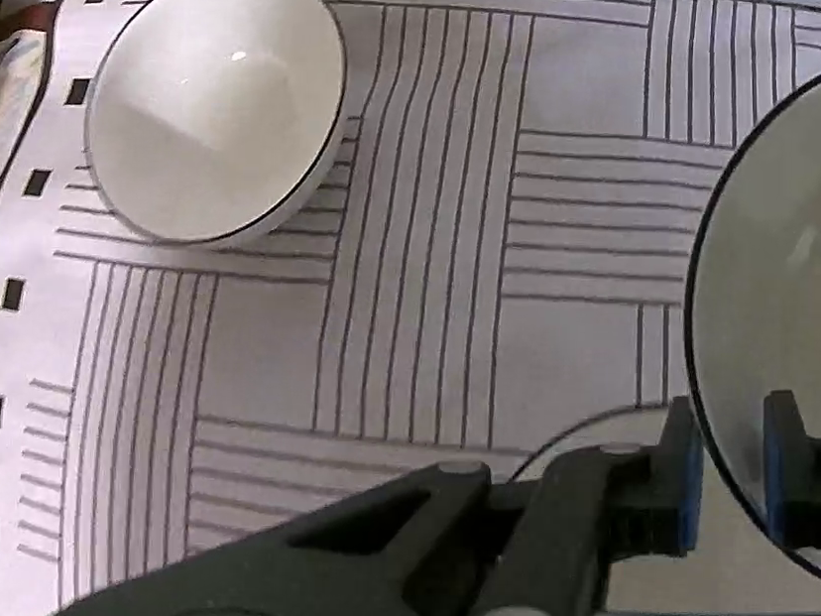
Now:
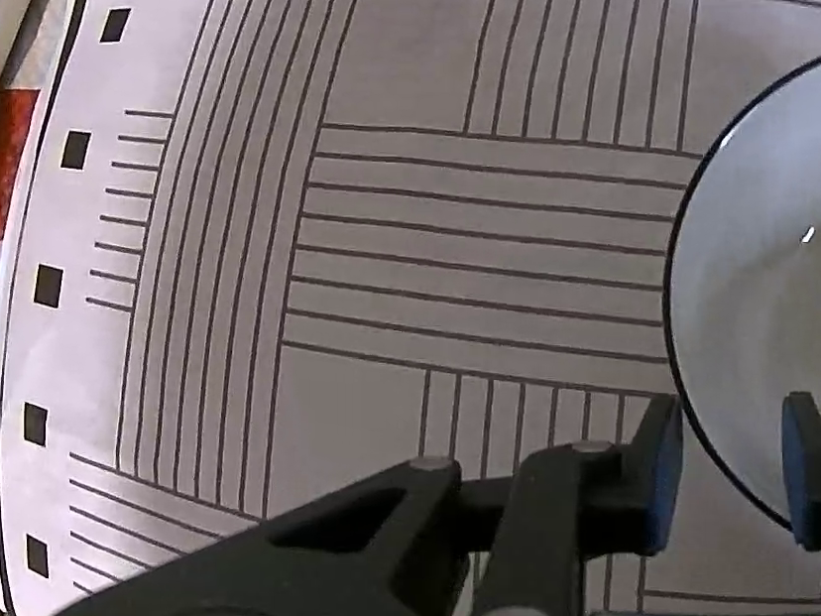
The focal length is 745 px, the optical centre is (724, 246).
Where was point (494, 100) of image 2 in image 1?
[335, 402]
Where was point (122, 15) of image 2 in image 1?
[18, 285]
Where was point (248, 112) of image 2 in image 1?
[135, 395]
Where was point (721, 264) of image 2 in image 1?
hidden
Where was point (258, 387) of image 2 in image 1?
out of view
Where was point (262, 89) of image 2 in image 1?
[145, 375]
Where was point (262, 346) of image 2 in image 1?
hidden
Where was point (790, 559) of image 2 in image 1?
out of view
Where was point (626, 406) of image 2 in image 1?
out of view
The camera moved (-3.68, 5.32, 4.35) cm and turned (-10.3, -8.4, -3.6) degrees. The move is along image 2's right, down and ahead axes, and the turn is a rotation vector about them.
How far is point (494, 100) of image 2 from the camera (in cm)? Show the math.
Same point in image 1: (335, 402)
Lens distortion: too large to triangulate
Depth ≈ 23.9 cm
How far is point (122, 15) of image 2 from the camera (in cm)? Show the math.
Same point in image 1: (18, 285)
Lens distortion: too large to triangulate
Depth ≈ 23.1 cm
